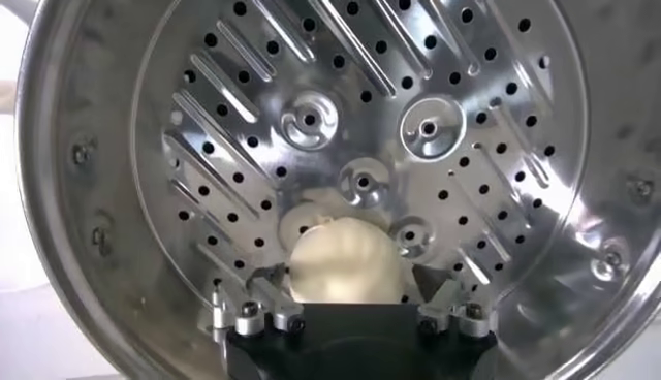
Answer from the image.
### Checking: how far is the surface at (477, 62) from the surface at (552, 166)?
approximately 8.4 centimeters

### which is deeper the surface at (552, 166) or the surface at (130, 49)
the surface at (552, 166)

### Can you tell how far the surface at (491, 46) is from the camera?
approximately 19.4 centimeters

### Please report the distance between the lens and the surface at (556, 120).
approximately 20.7 centimeters

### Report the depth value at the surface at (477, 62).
approximately 19.6 centimeters

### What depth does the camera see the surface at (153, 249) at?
approximately 21.0 centimeters

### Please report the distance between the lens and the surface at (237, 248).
approximately 23.4 centimeters

